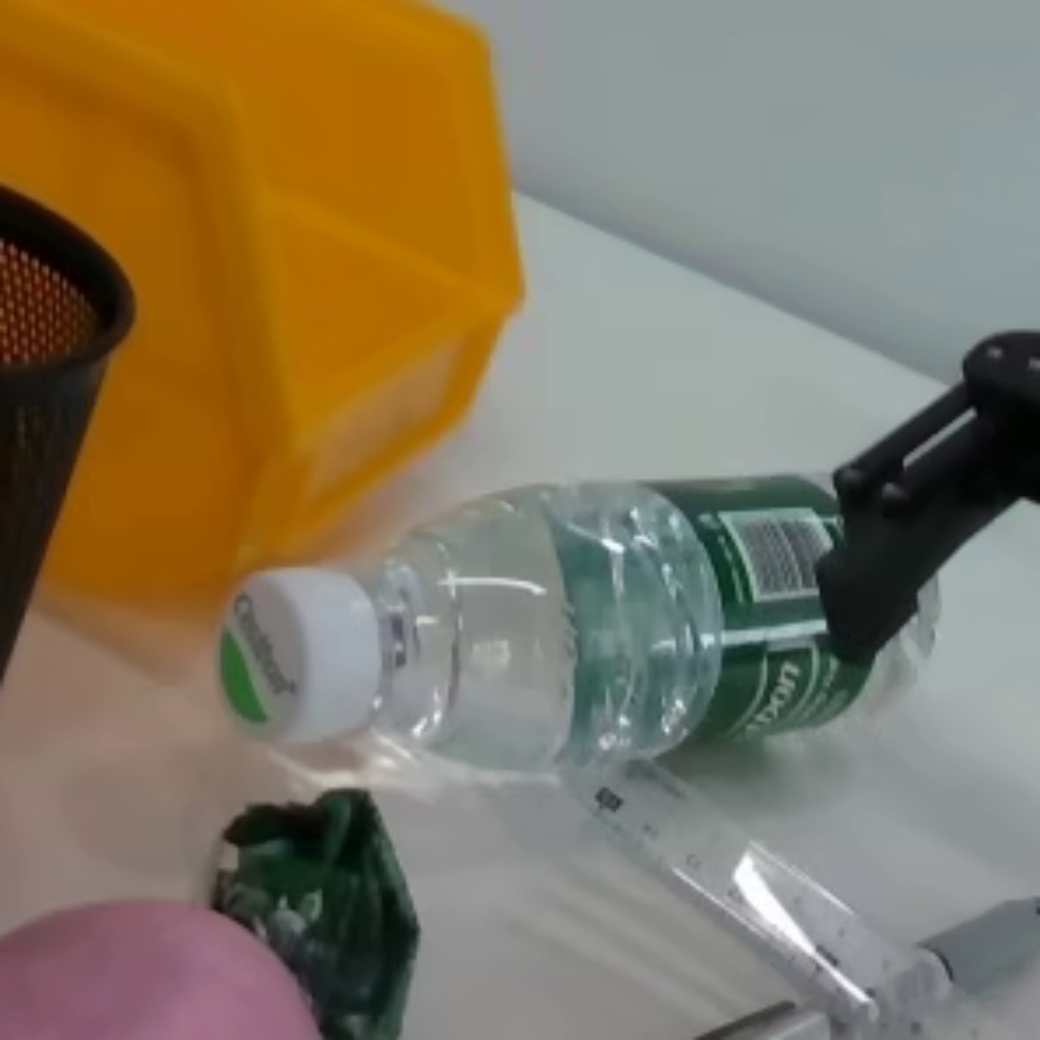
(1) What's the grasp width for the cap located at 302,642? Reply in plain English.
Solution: I'd put it at 1.2 in.
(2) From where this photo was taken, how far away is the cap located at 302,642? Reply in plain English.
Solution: That's 15.2 in.
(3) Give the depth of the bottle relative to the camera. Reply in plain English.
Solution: Depth: 16.6 in.
